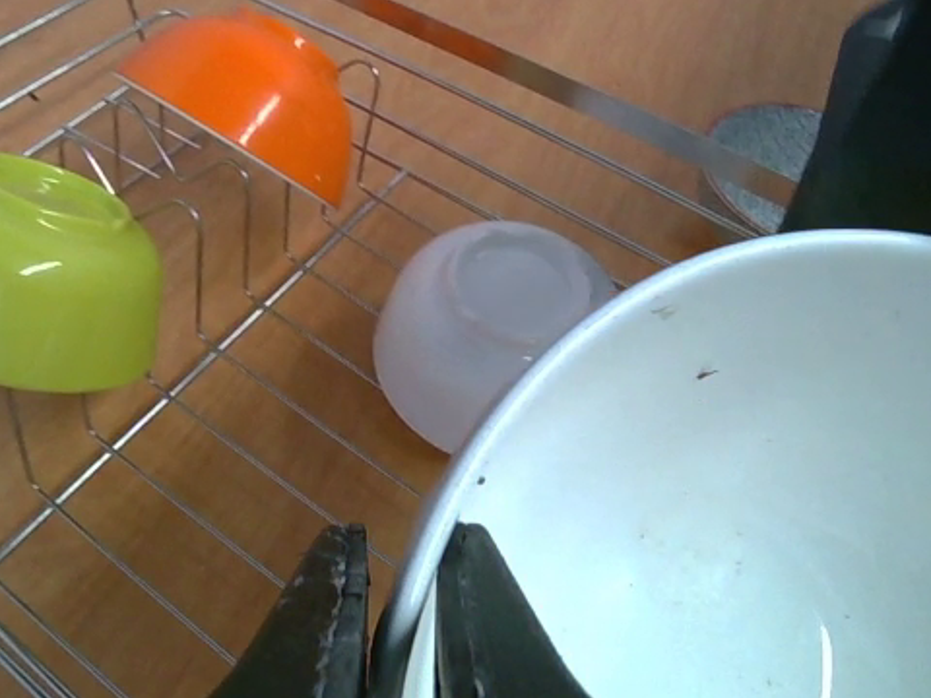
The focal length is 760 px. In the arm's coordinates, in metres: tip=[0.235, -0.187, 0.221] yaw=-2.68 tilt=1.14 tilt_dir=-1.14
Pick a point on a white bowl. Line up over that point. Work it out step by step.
White bowl: pixel (491, 291)
Where the gripper would land: (402, 569)
Gap right in the image ≈ 0.041 m
Gap up in the image ≈ 0.161 m
Image right, in the arm's axes = (cos(yaw), sin(yaw)) = (cos(-2.68), sin(-2.68)) = (-0.895, -0.445)
Image up, in the arm's axes = (-sin(yaw), cos(yaw)) = (0.445, -0.895)
Move = gap right × image right + gap up × image up = 0.041 × (-0.895, -0.445) + 0.161 × (0.445, -0.895) = (0.035, -0.162) m
New position = tip + move = (0.235, -0.187) + (0.035, -0.162) = (0.270, -0.349) m
Length of the move = √(0.035² + (-0.162)²) = 0.166 m
Lined up to begin with (within 0.02 m)? 0.166 ≥ 0.02, so no
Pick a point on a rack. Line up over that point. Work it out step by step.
Rack: pixel (57, 567)
Where the gripper would land: (402, 569)
Gap right in the image ≈ -0.127 m
Gap up in the image ≈ 0.071 m
Image right, in the arm's axes = (cos(yaw), sin(yaw)) = (cos(-2.68), sin(-2.68)) = (-0.895, -0.445)
Image up, in the arm's axes = (-sin(yaw), cos(yaw)) = (0.445, -0.895)
Move = gap right × image right + gap up × image up = -0.127 × (-0.895, -0.445) + 0.071 × (0.445, -0.895) = (0.145, -0.007) m
New position = tip + move = (0.235, -0.187) + (0.145, -0.007) = (0.380, -0.194) m
Length of the move = √(0.145² + (-0.007)²) = 0.145 m
Lined up to begin with (within 0.02 m)? 0.145 ≥ 0.02, so no
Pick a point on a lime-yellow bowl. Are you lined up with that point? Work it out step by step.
Lime-yellow bowl: pixel (0, 268)
Where the gripper would land: (402, 569)
Gap right in the image ≈ -0.124 m
Gap up in the image ≈ 0.124 m
Image right, in the arm's axes = (cos(yaw), sin(yaw)) = (cos(-2.68), sin(-2.68)) = (-0.895, -0.445)
Image up, in the arm's axes = (-sin(yaw), cos(yaw)) = (0.445, -0.895)
Move = gap right × image right + gap up × image up = -0.124 × (-0.895, -0.445) + 0.124 × (0.445, -0.895) = (0.166, -0.056) m
New position = tip + move = (0.235, -0.187) + (0.166, -0.056) = (0.401, -0.243) m
Length of the move = √(0.166² + (-0.056)²) = 0.175 m
Lined up (within 0.02 m)? 0.175 ≥ 0.02, so no
